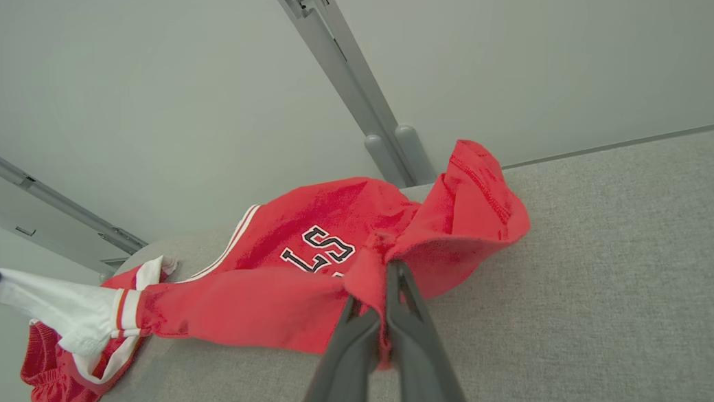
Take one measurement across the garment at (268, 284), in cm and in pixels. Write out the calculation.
Actual size ≈ 37.4 cm
Edges: (77, 354), (515, 196)
Size in pixels = √((515 − 77)² + (354 − 196)²) = 466 px
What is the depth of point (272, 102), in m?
0.638
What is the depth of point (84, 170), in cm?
91.5
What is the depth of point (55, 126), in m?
0.779
